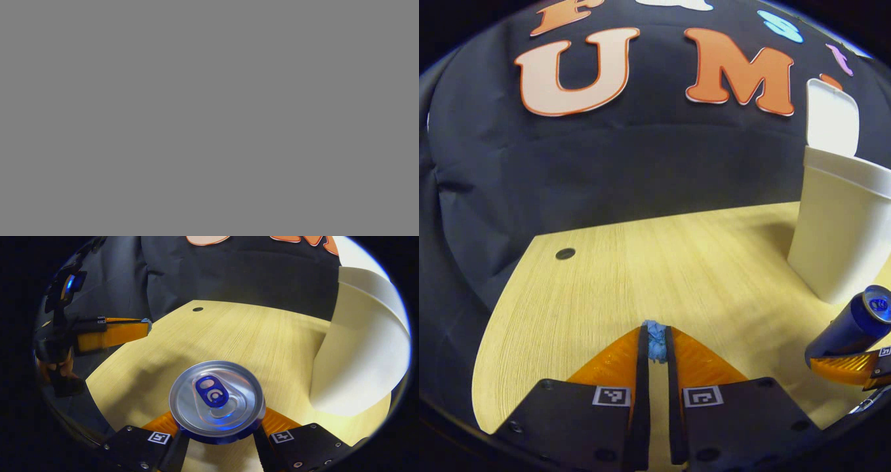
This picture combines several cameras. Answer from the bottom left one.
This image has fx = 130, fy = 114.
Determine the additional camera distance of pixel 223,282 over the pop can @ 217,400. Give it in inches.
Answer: About 14.4 in
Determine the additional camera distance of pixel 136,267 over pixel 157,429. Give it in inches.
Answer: About 15.9 in
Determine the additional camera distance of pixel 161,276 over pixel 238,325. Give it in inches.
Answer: About 6.6 in
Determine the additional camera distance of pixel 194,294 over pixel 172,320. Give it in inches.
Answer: About 4.6 in
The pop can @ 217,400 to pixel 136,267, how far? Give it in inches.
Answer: About 33.5 in
